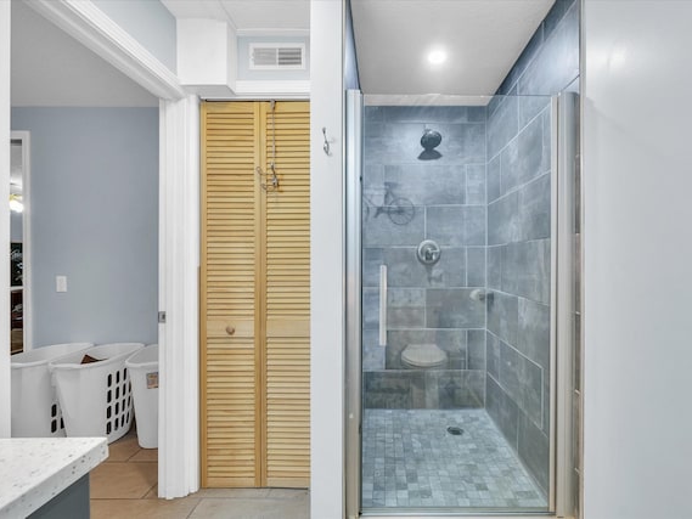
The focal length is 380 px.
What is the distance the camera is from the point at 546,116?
61.9 inches

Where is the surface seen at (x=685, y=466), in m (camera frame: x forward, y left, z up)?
(0.96, -0.89, -0.54)

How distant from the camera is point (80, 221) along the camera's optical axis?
9.42 feet

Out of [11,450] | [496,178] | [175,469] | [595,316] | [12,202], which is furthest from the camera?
[12,202]

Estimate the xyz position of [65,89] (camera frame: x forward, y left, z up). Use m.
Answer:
(2.60, 1.84, 1.12)

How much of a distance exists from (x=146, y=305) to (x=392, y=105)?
7.51ft

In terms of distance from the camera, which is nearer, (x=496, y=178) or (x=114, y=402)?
(x=496, y=178)

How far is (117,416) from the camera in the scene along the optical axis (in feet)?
8.59

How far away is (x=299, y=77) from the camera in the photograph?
2.06 meters

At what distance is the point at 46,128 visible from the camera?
2.88m

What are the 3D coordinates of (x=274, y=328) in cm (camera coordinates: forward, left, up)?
(211, 39, -38)

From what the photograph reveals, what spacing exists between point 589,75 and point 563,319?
94cm

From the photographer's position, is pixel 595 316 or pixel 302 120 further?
pixel 302 120

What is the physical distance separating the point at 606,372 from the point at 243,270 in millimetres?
1714

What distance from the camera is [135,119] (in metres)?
2.85

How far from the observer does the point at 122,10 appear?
159 cm

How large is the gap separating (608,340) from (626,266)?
28cm

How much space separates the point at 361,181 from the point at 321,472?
1152 mm

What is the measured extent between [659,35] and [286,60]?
1631mm

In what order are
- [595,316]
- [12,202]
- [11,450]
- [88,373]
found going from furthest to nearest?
[12,202] > [88,373] > [595,316] > [11,450]

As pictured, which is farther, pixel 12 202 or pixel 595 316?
pixel 12 202

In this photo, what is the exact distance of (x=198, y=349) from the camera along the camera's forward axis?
2113 millimetres

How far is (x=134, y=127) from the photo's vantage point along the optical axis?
2846mm
